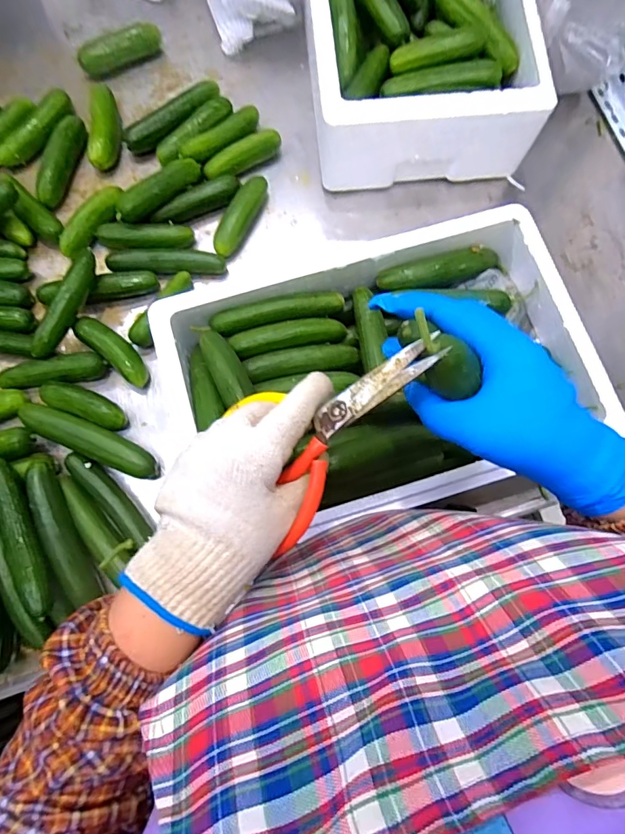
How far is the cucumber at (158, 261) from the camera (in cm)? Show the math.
Edge pixels: (106, 259), (226, 264)
Real span ~ 15.8 cm
Span in pixels = sqrt((226 - 106)**2 + (264 - 259)**2) = 120 px
Focal length ~ 450 px
Depth = focal length * real span / span in pixels = 450 * 15.8 / 120 = 59.2 cm
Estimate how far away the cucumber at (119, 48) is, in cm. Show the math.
Edge pixels: (80, 66), (160, 32)
Real span ~ 12.7 cm
Span in pixels = sqrt((160 - 80)**2 + (66 - 32)**2) = 87 px
Depth = focal length * real span / span in pixels = 450 * 12.7 / 87 = 65.7 cm
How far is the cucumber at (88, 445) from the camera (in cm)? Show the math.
Edge pixels: (18, 411), (158, 469)
Real span ~ 18.0 cm
Span in pixels = sqrt((158 - 18)**2 + (469 - 411)**2) = 152 px
Depth = focal length * real span / span in pixels = 450 * 18.0 / 152 = 53.3 cm
